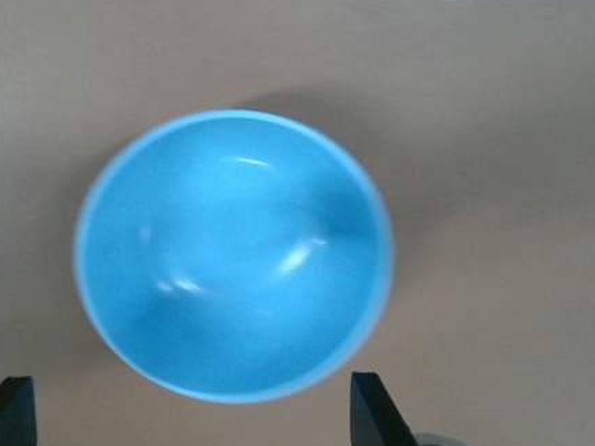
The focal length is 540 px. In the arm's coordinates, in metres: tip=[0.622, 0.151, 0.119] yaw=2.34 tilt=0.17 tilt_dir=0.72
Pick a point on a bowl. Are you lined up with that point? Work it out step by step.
Bowl: at (234, 252)
Spot straight below the gripper: (209, 250)
Offset right in the picture ≈ 0.013 m
Offset up in the picture ≈ -0.003 m
Picture right, in the arm's axes = (cos(yaw), sin(yaw)) = (cos(2.34), sin(2.34)) = (-0.696, 0.718)
Picture up, in the arm's axes = (-sin(yaw), cos(yaw)) = (-0.718, -0.696)
Move = offset right * picture right + offset up * picture up = 0.013 * (-0.696, 0.718) + (-0.003) * (-0.718, -0.696) = (-0.007, 0.011) m
Target = tip + move = (0.622, 0.151) + (-0.007, 0.011) = (0.615, 0.162) m
Length of the move = sqrt((-0.007)^2 + 0.011^2) = 0.013 m
Lined up (within 0.02 m)? 0.013 < 0.02, so yes
